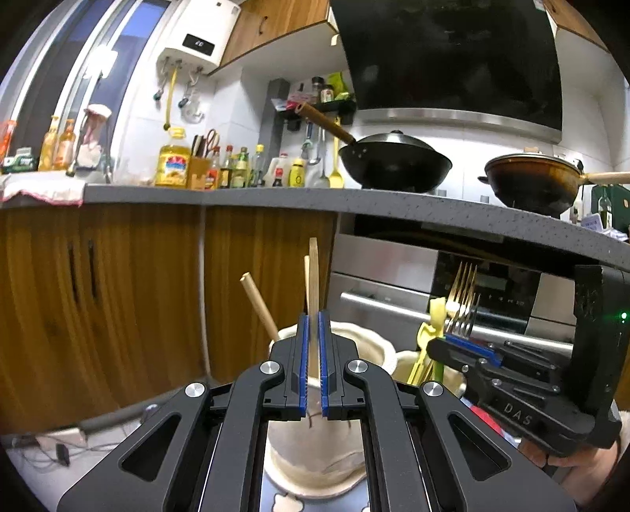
Operator: What's the depth of the point at (147,212) in this frame? (Unit: cm) Number only.
Robot: 55.0
Operator: Distance of the point at (179,137) from camera < 40cm? (Y/N)
Robot: N.
Operator: Depth of the point at (275,126) from the viewer? (Unit: cm) Number only.
Robot: 115.4
Operator: The point at (215,113) is how far from the point at (141,133)? (Unit: cm) Number only.
Robot: 42.8
